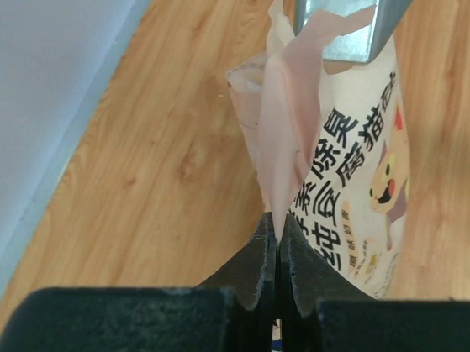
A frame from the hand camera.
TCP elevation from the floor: 26.4 centimeters.
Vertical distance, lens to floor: 41.0 centimeters.
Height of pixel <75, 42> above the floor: 4.3 centimeters.
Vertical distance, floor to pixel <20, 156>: 3.1 centimeters.
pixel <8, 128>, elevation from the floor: 6.3 centimeters.
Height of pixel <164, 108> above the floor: 0.0 centimeters.
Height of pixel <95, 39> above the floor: 1.8 centimeters.
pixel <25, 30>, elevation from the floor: 10.6 centimeters.
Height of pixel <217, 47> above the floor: 0.0 centimeters.
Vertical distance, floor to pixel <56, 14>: 8.6 centimeters.
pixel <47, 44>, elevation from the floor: 7.5 centimeters.
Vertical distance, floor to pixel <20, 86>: 7.7 centimeters.
